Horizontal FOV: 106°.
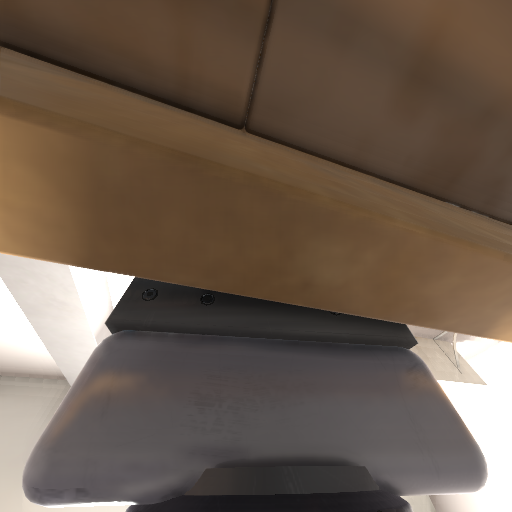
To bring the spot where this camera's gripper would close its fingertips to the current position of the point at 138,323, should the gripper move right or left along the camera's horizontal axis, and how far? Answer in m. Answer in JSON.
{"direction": "left", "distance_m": 0.033}

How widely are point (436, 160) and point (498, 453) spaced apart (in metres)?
2.10

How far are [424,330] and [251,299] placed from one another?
1.49m

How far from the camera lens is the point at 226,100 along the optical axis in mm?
67

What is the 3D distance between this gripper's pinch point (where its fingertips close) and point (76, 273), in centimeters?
72.7

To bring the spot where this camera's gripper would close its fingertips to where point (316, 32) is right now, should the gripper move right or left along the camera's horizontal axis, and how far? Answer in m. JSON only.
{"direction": "right", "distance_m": 0.018}

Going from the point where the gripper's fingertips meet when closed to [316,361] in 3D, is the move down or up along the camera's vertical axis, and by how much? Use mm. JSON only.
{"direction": "down", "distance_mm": 55}

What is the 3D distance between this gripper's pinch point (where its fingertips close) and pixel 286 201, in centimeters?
13.0

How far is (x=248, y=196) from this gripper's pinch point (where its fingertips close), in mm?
130

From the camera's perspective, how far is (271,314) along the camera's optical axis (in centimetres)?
6.1

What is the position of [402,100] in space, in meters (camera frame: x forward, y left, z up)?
(0.069, -0.053, 0.057)

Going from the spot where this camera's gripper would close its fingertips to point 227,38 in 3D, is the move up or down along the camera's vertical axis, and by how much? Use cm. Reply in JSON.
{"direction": "up", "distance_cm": 4.1}

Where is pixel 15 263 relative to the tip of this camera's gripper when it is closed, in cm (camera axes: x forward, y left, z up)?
(40.0, 69.9, -4.8)

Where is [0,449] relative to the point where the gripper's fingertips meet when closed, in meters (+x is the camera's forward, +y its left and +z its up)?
(0.871, 1.375, -1.067)

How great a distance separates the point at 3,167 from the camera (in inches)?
0.77

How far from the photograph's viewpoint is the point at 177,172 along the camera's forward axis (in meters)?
0.02

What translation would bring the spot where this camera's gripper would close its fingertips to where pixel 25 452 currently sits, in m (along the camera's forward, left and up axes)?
(0.886, 1.259, -1.099)

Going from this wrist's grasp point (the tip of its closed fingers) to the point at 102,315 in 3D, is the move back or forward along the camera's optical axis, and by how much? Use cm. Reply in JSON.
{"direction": "forward", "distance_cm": 65.7}

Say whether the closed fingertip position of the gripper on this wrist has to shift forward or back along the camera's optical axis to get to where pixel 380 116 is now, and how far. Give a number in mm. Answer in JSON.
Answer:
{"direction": "back", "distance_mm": 80}

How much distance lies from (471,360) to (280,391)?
6.841 feet
